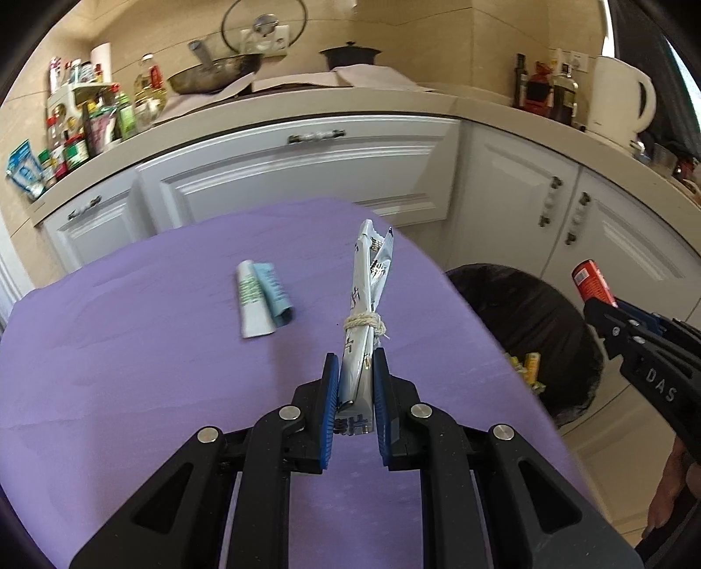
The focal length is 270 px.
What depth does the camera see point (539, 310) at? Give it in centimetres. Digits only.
36.1

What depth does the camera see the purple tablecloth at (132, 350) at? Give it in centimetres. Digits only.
18.3

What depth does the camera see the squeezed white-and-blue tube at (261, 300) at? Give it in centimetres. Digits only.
21.9

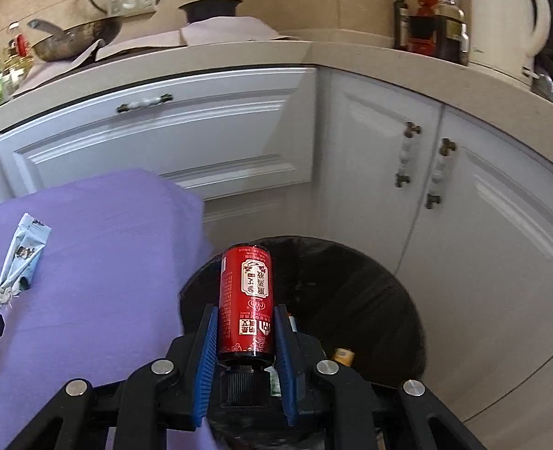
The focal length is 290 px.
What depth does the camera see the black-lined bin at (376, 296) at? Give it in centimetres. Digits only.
32.8

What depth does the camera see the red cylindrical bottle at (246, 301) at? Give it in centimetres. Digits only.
11.0

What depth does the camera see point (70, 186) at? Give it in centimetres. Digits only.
35.5

